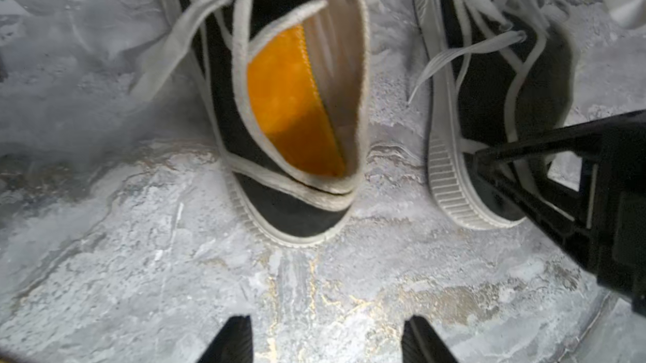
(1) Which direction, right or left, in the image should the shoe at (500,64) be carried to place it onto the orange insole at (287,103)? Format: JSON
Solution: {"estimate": "left"}
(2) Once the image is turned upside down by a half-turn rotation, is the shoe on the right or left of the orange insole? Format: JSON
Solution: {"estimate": "left"}
